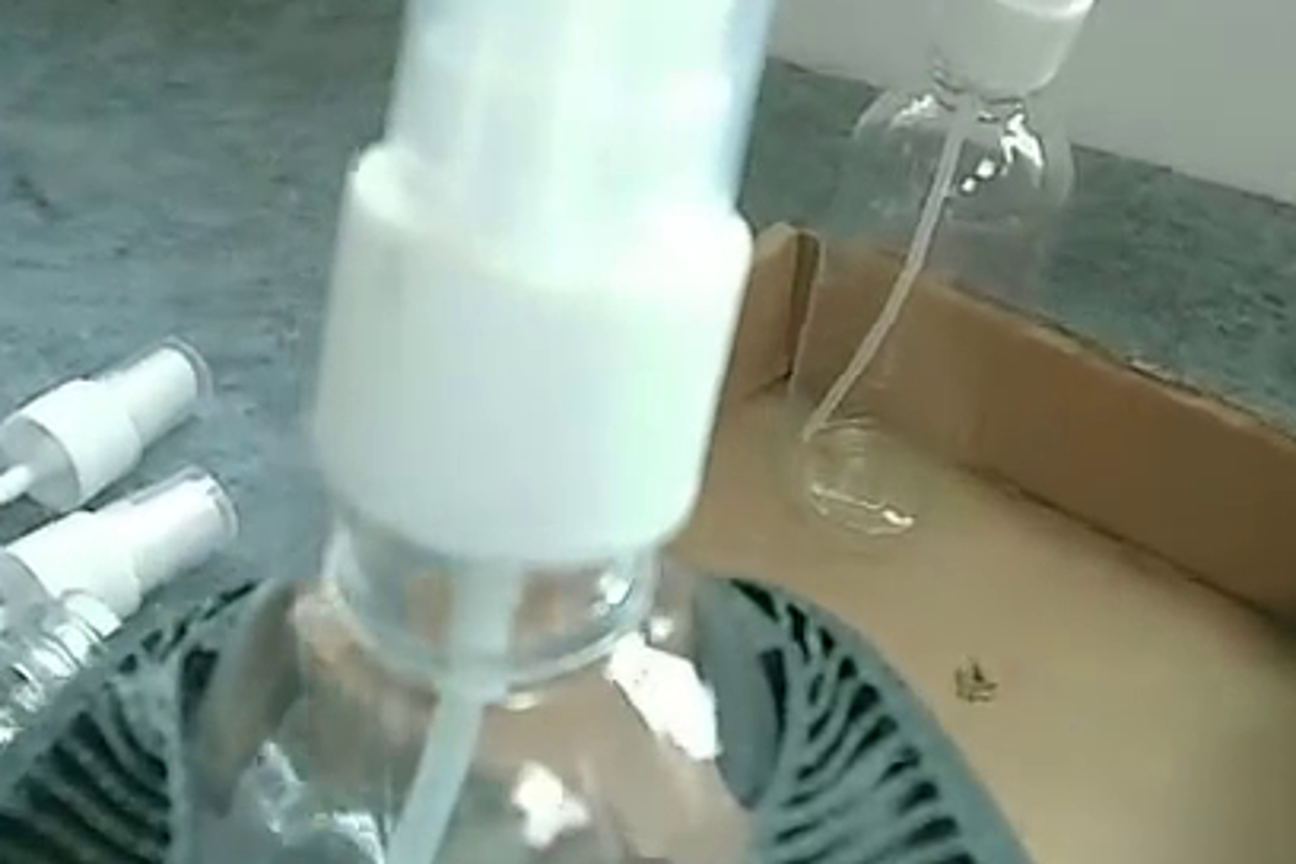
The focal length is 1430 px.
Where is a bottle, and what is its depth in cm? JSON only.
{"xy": [960, 166], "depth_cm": 25.1}
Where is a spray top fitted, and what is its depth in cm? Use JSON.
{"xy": [1024, 4], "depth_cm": 22.8}
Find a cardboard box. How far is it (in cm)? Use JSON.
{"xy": [1205, 640], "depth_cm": 28.6}
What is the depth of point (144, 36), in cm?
44.8
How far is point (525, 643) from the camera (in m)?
0.100
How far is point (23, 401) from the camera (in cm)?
31.1
